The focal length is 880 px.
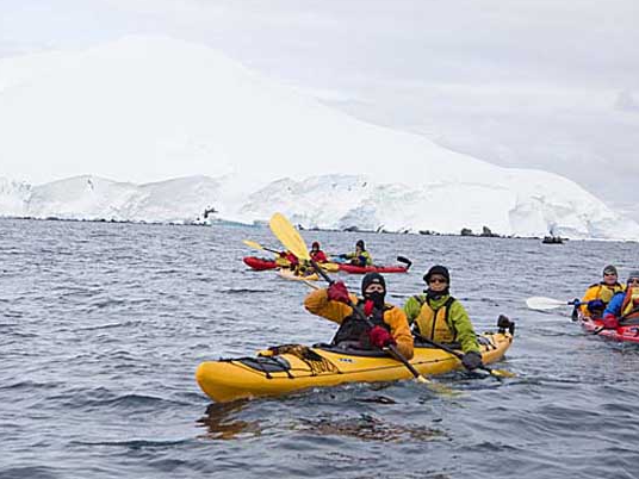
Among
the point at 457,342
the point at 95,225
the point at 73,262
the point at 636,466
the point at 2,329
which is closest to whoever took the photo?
the point at 636,466

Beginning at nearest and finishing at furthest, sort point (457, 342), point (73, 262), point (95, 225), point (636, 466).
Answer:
point (636, 466)
point (457, 342)
point (73, 262)
point (95, 225)

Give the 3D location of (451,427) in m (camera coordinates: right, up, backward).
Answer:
(1.08, -1.54, -7.11)

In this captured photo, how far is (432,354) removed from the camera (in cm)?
910

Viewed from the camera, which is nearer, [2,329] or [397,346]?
[397,346]

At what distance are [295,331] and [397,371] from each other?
177 inches

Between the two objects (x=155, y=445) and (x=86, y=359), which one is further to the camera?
(x=86, y=359)

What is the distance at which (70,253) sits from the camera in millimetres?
30768

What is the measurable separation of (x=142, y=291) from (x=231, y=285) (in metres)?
3.41

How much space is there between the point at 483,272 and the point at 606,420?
937 inches

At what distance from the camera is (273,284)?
2203 cm

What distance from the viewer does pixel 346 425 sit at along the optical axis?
6896mm

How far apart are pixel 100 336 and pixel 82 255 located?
1906 centimetres

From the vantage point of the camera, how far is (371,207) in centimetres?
7586

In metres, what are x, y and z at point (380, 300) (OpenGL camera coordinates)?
(0.61, -0.61, -8.63)

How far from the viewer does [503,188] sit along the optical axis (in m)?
79.1

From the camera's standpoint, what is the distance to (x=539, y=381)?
9.41 meters

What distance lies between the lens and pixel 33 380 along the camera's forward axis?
8433mm

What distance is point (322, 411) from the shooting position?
730cm

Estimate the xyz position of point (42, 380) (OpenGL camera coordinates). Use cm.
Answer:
(-264, -135, -845)

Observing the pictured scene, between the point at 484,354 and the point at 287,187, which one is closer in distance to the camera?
the point at 484,354

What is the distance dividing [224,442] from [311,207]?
6951 cm

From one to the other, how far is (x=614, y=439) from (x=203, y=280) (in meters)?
16.0
